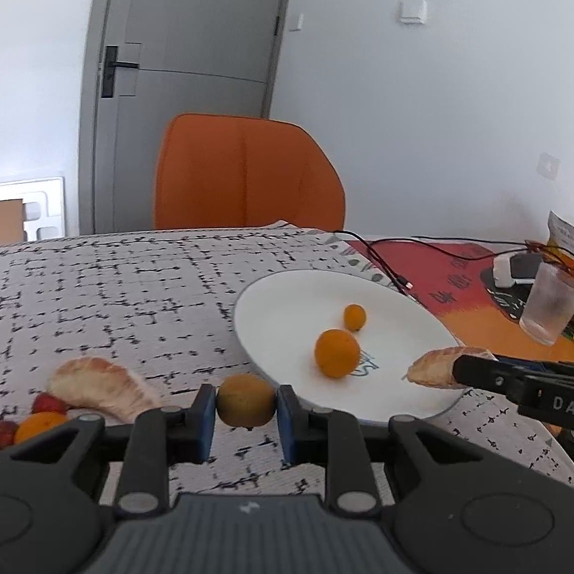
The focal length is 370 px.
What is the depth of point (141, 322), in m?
0.324
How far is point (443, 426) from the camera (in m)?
0.265
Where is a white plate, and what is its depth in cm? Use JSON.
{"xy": [281, 315], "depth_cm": 34.1}
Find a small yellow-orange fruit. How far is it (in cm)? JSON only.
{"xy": [352, 313], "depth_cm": 35.2}
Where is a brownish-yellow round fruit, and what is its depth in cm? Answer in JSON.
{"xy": [245, 403], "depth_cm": 13.8}
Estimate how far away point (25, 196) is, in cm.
136.9
